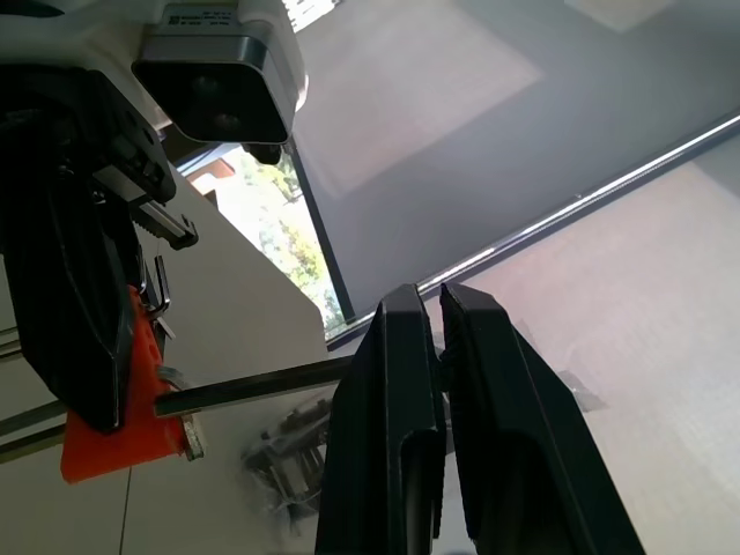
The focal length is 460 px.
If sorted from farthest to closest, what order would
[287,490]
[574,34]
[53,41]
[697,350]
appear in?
[574,34], [697,350], [287,490], [53,41]

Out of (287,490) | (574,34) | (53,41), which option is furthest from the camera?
(574,34)

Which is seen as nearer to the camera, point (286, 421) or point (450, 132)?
point (286, 421)

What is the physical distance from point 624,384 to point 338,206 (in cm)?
61.4

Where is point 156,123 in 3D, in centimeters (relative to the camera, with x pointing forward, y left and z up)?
(15.3, 7.0, 5.2)

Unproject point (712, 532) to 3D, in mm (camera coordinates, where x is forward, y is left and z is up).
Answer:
(530, -405, -298)

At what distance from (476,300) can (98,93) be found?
11.2 cm

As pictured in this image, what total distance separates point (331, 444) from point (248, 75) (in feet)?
0.336

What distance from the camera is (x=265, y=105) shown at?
134 millimetres

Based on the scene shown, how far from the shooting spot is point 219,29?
121 millimetres

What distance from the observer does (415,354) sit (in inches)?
2.74

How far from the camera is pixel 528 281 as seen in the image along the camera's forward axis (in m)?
0.755

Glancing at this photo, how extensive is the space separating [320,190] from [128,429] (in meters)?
0.921

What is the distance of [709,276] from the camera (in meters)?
0.647

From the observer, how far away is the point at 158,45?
0.121m

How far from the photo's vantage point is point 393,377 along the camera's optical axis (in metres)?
0.066

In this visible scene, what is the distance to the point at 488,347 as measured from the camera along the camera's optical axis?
0.234 feet

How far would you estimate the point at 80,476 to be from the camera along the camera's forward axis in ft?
0.354

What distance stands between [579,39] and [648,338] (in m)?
0.602

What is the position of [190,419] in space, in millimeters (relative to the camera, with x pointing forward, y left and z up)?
(117, 45, -37)

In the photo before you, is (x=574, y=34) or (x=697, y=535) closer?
(x=697, y=535)

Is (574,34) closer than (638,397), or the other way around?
(638,397)

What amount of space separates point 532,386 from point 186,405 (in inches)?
3.13
